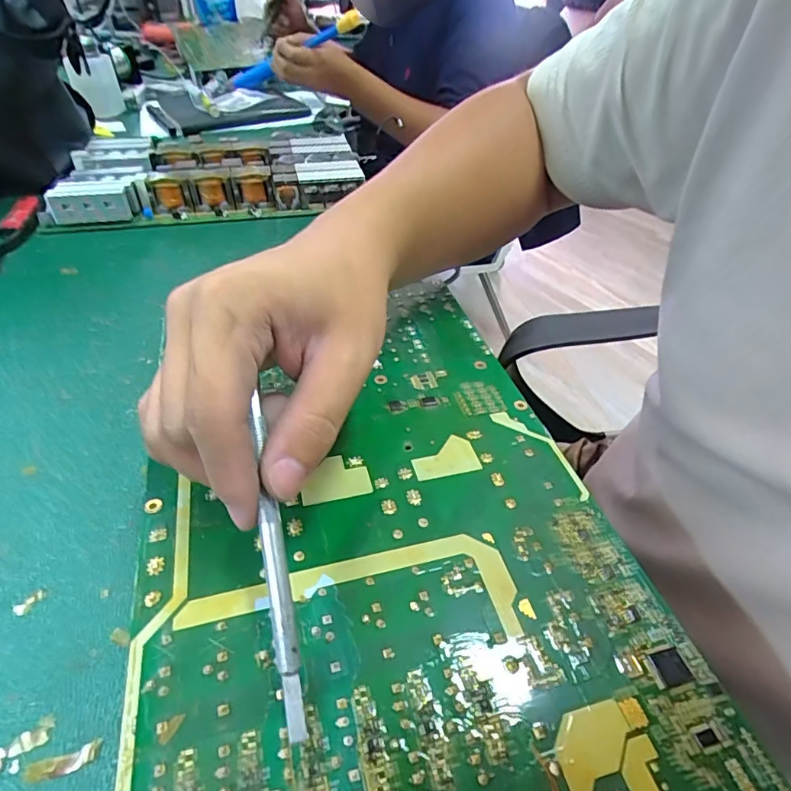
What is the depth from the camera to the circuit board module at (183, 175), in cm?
58.5
